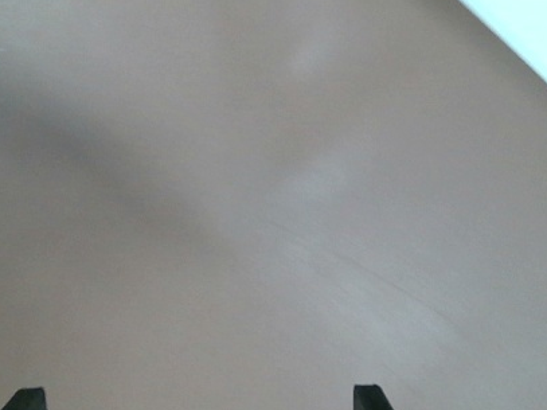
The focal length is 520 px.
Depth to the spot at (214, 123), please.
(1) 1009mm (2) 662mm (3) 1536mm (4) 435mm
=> 4
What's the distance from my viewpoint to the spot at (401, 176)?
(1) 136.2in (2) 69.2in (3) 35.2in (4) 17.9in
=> 4
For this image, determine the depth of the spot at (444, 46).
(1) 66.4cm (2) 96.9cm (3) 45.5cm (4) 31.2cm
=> 3
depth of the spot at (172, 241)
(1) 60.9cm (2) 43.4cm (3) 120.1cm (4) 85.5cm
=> 2
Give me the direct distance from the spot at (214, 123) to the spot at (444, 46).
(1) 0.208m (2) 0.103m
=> 1
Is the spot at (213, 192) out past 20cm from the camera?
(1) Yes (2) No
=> 1
